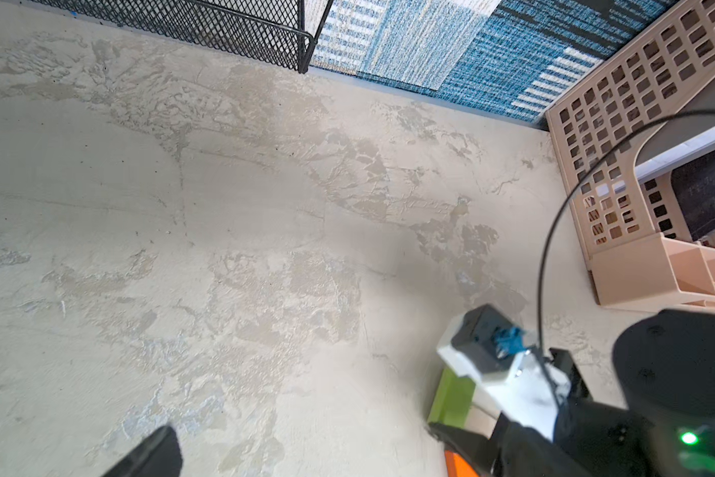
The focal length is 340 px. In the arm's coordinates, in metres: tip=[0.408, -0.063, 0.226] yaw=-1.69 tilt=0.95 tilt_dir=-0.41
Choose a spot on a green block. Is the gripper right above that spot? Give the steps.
Green block: at (453, 397)
Spot straight below the gripper: (258, 428)
Offset right in the picture ≈ 0.171 m
Offset up in the picture ≈ 0.022 m
Picture right, in the arm's axes = (cos(yaw), sin(yaw)) = (cos(-1.69), sin(-1.69)) = (-0.119, -0.993)
Picture up, in the arm's axes = (-sin(yaw), cos(yaw)) = (0.993, -0.119)
Move = offset right * picture right + offset up * picture up = 0.171 * (-0.119, -0.993) + 0.022 * (0.993, -0.119) = (0.001, -0.172) m
Goal = tip + move = (0.408, -0.063) + (0.001, -0.172) = (0.409, -0.235) m
Distance to move = sqrt(0.001^2 + (-0.172)^2) = 0.172 m
Lined up (within 0.02 m)? 0.172 >= 0.02, so no
